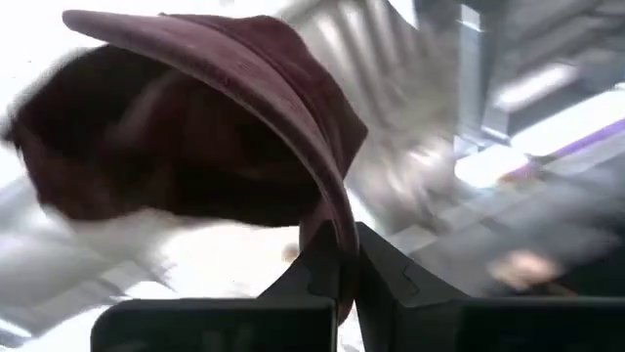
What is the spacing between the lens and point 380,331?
0.07 m

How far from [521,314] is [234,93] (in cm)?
6.6

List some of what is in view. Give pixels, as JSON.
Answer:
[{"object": "crown", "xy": [167, 147]}]

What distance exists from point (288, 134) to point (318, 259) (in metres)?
0.03

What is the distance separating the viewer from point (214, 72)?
7.2cm

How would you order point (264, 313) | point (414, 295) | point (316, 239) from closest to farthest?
point (264, 313), point (414, 295), point (316, 239)

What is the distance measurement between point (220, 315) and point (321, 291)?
1.13 inches

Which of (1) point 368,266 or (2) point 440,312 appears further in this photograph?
(1) point 368,266

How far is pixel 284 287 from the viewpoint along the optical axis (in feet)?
0.20

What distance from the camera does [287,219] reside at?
0.466ft

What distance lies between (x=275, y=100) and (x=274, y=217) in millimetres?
75

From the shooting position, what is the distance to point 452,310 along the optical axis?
0.04 metres

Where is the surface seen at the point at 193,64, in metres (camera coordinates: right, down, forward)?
(-0.027, -0.025, 0.070)

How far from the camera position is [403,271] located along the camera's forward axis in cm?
6.9

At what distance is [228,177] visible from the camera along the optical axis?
14.1cm

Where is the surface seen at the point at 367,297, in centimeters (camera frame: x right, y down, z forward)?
(1.3, 3.0, 7.9)

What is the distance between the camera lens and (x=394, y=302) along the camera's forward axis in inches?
2.38

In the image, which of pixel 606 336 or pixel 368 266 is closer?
pixel 606 336
